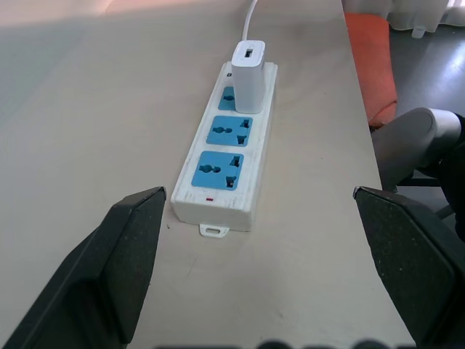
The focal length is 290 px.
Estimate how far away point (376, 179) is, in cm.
23.5
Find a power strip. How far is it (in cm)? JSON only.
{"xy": [215, 194], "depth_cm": 20.3}
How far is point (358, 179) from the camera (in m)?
0.24
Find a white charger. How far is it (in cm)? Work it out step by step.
Pixel: (248, 62)
Edge pixels: (248, 40), (248, 113)
Size in pixels = 113 - 40 = 73 px
Real size ≈ 5.7 cm
Distance from the camera = focal length × real size / size in pixels = 290 × 5.7 / 73 = 22.6 cm
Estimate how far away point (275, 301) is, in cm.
18.6
